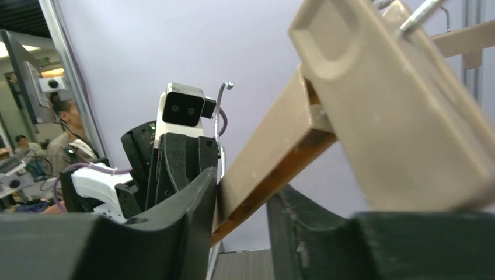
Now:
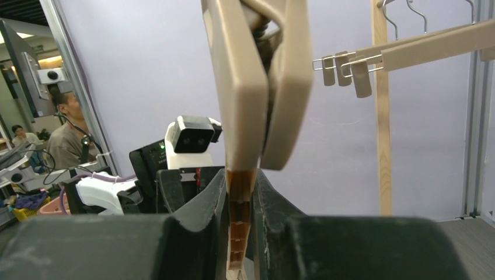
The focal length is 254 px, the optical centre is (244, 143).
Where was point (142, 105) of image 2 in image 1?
[140, 113]
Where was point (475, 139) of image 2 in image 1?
hidden
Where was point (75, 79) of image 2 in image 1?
[75, 87]
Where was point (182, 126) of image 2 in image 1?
moved
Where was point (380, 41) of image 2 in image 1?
hidden
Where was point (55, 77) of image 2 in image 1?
[55, 86]
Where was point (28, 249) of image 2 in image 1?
on the gripper
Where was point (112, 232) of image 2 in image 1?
on the gripper
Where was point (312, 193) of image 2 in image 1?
hidden
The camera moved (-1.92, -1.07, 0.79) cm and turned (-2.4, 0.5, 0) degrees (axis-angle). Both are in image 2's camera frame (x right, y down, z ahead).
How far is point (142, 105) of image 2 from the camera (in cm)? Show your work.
Match in image 1: (140, 113)
Lens distortion: small
Corrected for the turn = (140, 113) rotated by (2.4, -0.5, 0) degrees = (137, 102)
Disparity in x = 137 - 142 = -5 px, too small to triangulate
Estimated depth ≈ 72.0 cm
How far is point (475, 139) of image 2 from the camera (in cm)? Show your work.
Match in image 1: hidden, so can't triangulate
Estimated depth ≈ 65.9 cm
